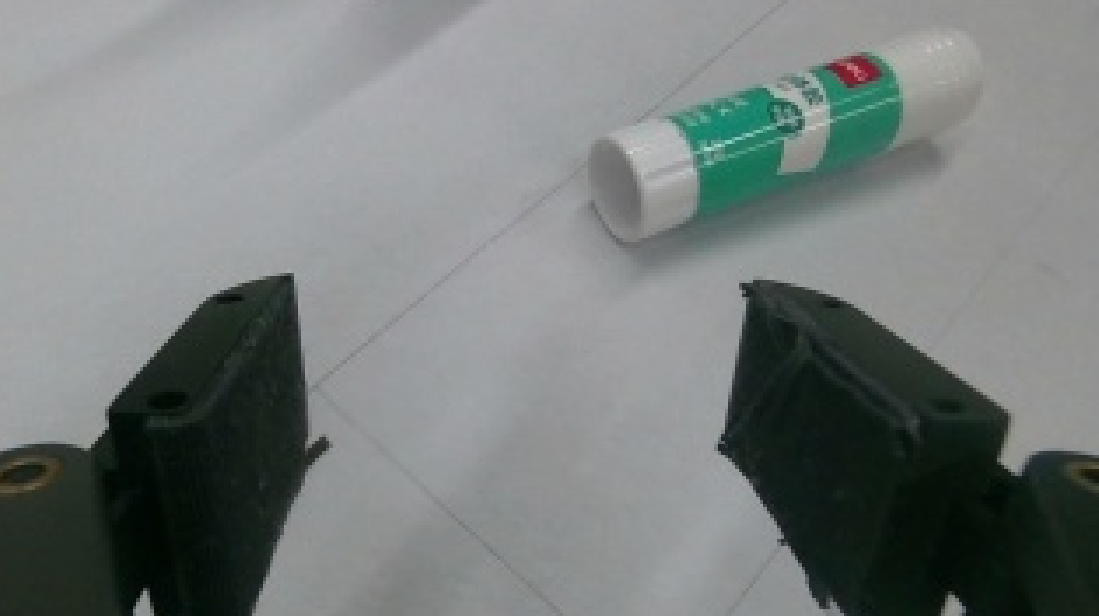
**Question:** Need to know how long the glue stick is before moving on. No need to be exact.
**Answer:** Best guess, 10 cm.

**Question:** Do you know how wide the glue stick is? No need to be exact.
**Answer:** Roughly 2 cm.

